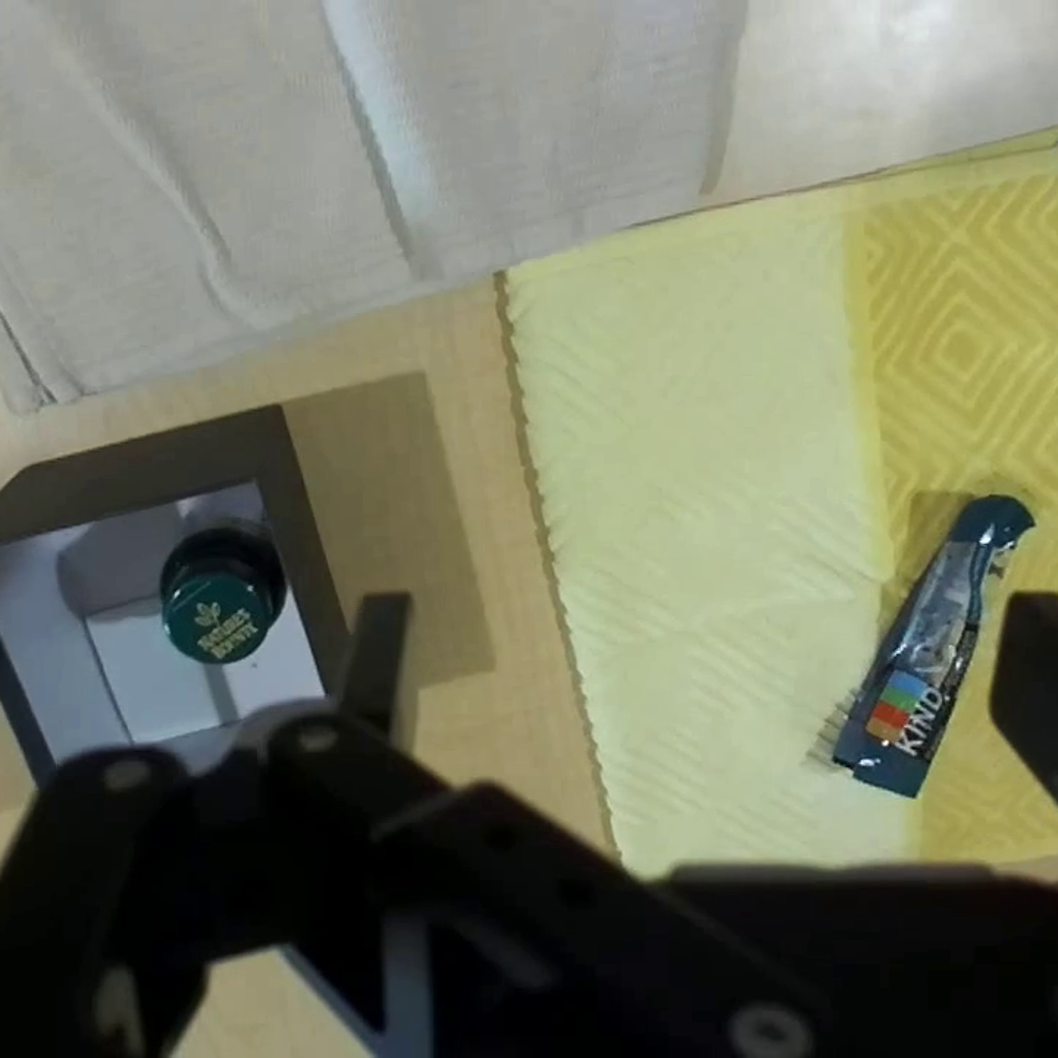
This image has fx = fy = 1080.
wondering how long the KIND bar near [925, 663] is
6.3 inches
whats closer to the camera the box near [150, 462] or the yellow cloth near [709, 515]
The box
